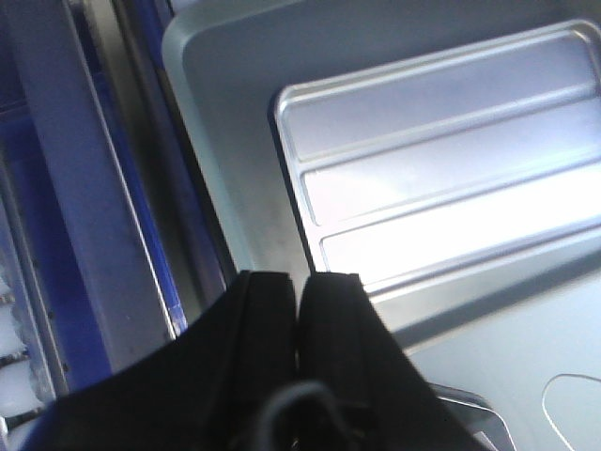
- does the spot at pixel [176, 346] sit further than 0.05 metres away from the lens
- Yes.
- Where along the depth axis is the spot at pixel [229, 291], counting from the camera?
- ~0.100 metres.
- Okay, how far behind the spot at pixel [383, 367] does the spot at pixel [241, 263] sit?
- ~0.193 metres.
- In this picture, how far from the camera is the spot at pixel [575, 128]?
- ~0.317 metres.
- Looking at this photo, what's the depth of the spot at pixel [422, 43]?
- ~0.309 metres.
